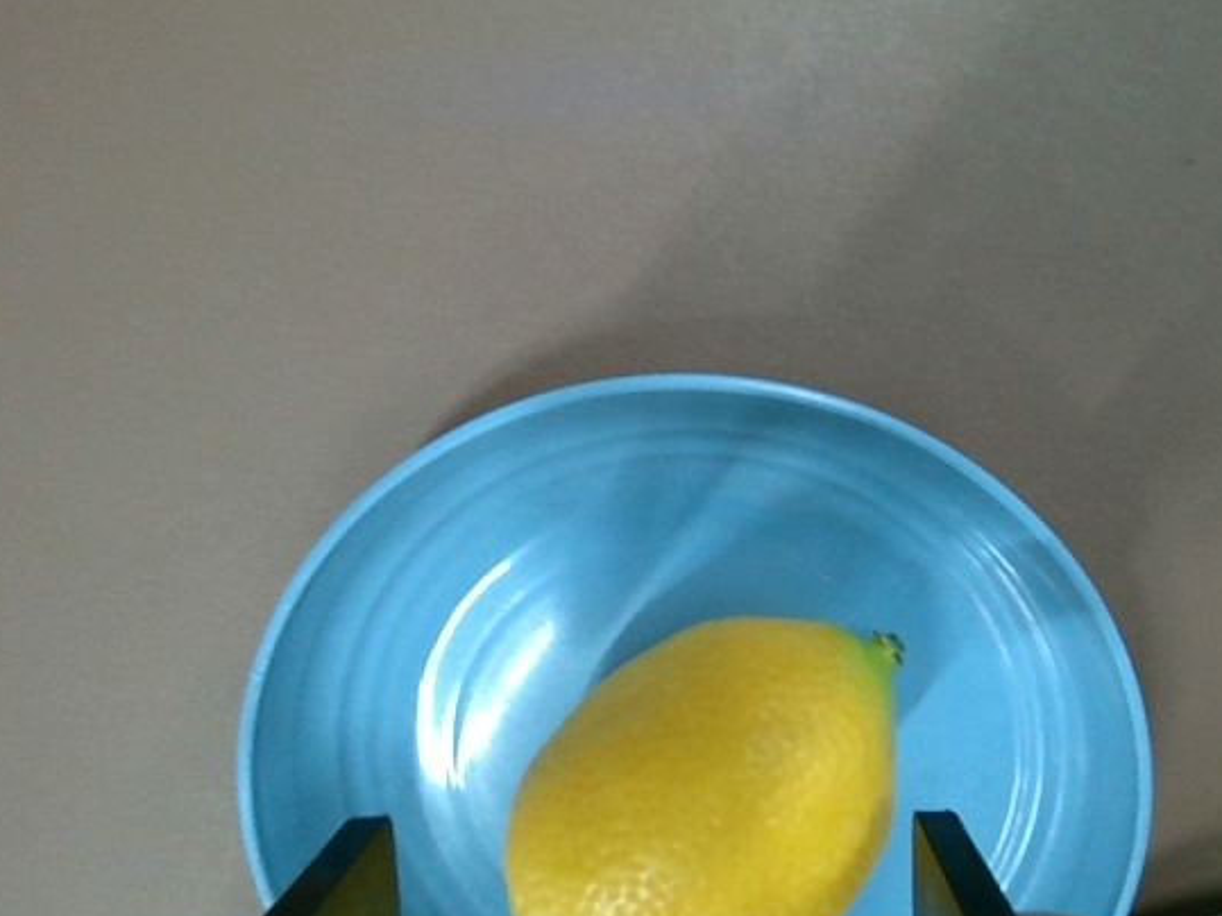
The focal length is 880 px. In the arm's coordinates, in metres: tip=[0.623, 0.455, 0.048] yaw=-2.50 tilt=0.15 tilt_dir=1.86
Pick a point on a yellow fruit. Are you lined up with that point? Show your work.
Yellow fruit: pixel (701, 819)
Spot straight below the gripper: (657, 826)
Offset right in the image ≈ 0.008 m
Offset up in the image ≈ 0.008 m
Image right, in the arm's axes = (cos(yaw), sin(yaw)) = (cos(-2.50), sin(-2.50)) = (-0.801, -0.598)
Image up, in the arm's axes = (-sin(yaw), cos(yaw)) = (0.598, -0.801)
Move = offset right · image right + offset up · image up = 0.008 · (-0.801, -0.598) + 0.008 · (0.598, -0.801) = (-0.002, -0.011) m
Target = tip + move = (0.623, 0.455) + (-0.002, -0.011) = (0.621, 0.444) m
Length of the move = √((-0.002)² + (-0.011)²) = 0.011 m
Lined up (within 0.02 m)? 0.011 < 0.02, so yes
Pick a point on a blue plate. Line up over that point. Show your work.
Blue plate: pixel (590, 520)
Spot straight below the gripper: (657, 826)
Offset right in the image ≈ -0.017 m
Offset up in the image ≈ 0.049 m
Image right, in the arm's axes = (cos(yaw), sin(yaw)) = (cos(-2.50), sin(-2.50)) = (-0.801, -0.598)
Image up, in the arm's axes = (-sin(yaw), cos(yaw)) = (0.598, -0.801)
Move = offset right · image right + offset up · image up = -0.017 · (-0.801, -0.598) + 0.049 · (0.598, -0.801) = (0.043, -0.029) m
Target = tip + move = (0.623, 0.455) + (0.043, -0.029) = (0.666, 0.426) m
Length of the move = √(0.043² + (-0.029)²) = 0.052 m
Lined up before the move (within 0.02 m)? 0.052 ≥ 0.02, so no
